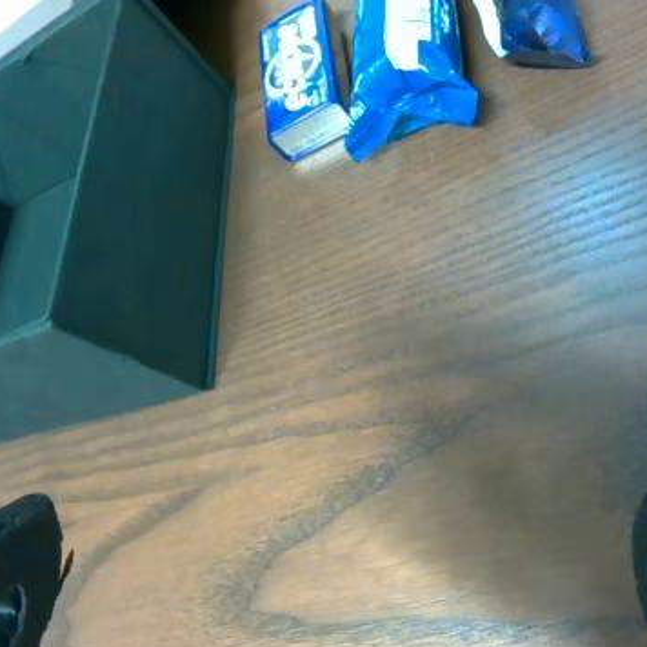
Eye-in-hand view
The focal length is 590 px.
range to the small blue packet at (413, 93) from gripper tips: 0.182 m
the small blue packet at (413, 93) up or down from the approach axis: up
